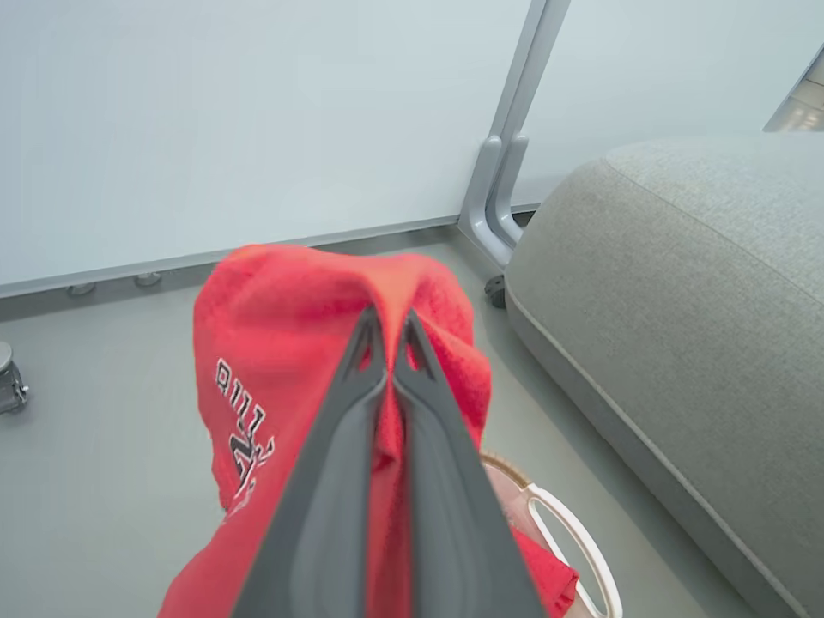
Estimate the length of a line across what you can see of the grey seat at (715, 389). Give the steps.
Real span ≈ 48.4 cm
Endpoints: (715, 139), (715, 564)
Span in the image = 564 - 139 = 425 px
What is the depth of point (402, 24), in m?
0.521
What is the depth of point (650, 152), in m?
0.479
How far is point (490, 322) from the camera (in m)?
0.717
